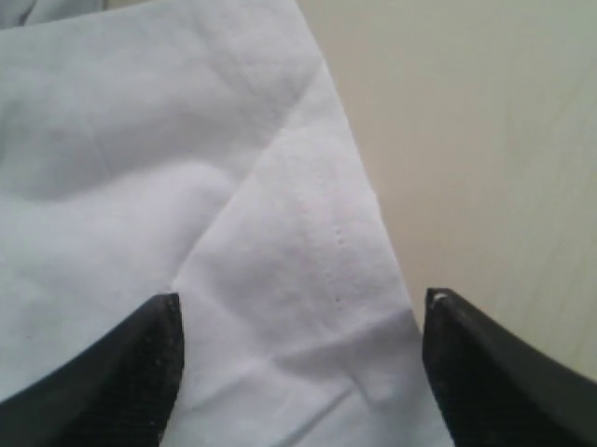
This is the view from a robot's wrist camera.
Operator: how far the white fabric seen at column 179, row 155 from gripper fingers
I need it in m. Leave out the unit.
Robot: 0.058
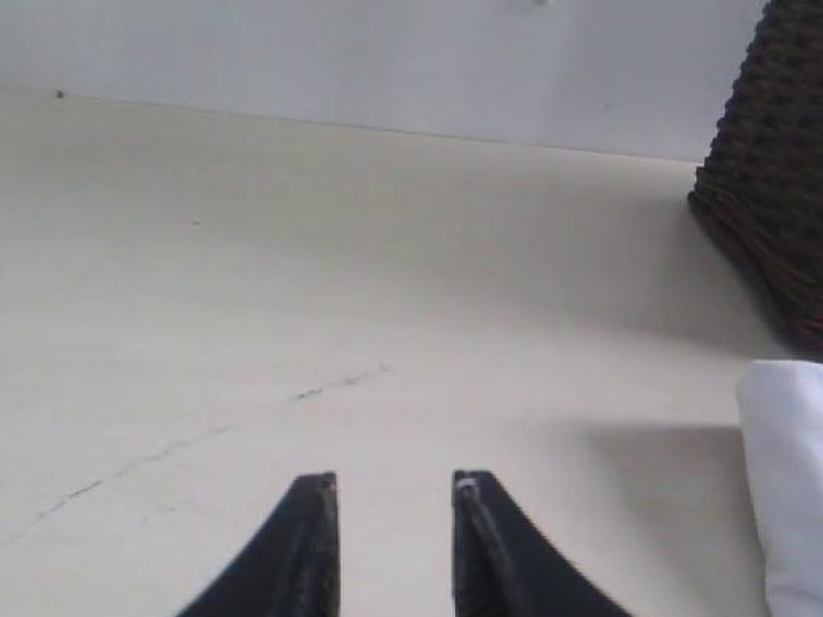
Operator: how far the white fabric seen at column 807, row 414 from gripper fingers
I need it in m. Leave out the unit.
Robot: 0.275
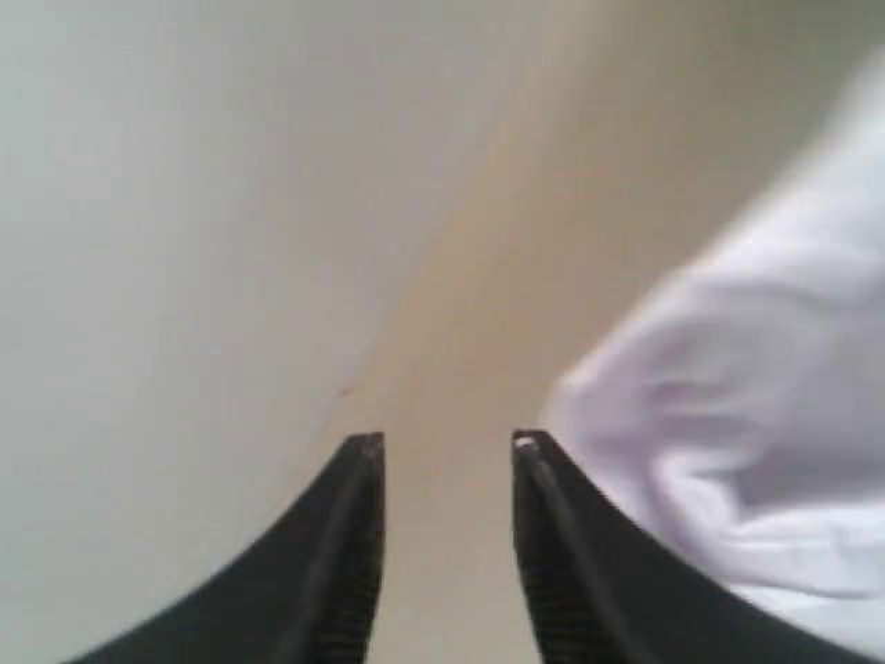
Operator: how far the white fabric seen at column 726, row 418 from gripper fingers
I need it in m. Leave out the unit.
Robot: 0.233
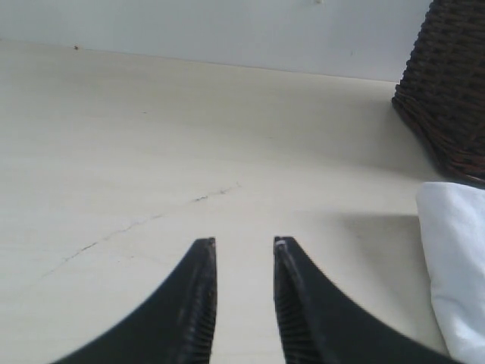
Operator: how far the white fabric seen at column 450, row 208 from gripper fingers
I need it in m. Leave out the unit.
Robot: 0.276
